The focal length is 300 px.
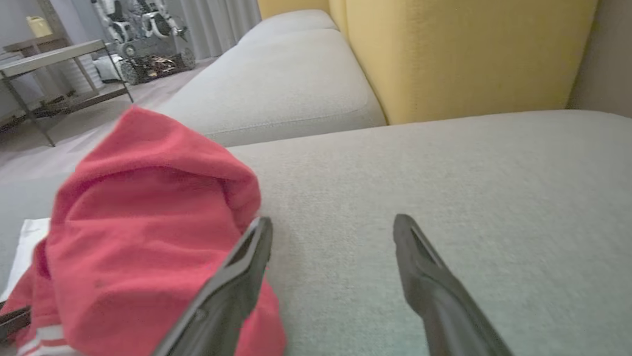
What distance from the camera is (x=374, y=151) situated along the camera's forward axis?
33.7cm

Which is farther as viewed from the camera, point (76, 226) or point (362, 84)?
point (362, 84)

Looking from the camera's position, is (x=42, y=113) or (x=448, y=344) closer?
(x=448, y=344)

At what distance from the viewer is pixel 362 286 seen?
188 mm

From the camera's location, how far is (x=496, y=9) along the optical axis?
43.5 cm

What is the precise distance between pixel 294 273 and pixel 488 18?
0.467 meters

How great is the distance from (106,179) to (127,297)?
73 mm

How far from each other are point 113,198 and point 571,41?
632 millimetres

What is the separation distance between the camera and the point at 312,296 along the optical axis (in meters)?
0.188

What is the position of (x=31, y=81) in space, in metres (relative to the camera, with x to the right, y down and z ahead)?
(-2.191, -0.741, 2.362)

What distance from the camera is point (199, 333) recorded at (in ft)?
0.207

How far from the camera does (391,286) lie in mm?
185

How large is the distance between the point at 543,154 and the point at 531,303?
187 mm

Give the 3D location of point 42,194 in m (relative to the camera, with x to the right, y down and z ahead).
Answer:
(-0.359, 0.021, 0.395)

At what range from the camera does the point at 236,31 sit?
3.472 meters

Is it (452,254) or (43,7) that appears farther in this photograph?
(43,7)

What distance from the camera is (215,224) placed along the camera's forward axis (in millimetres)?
191
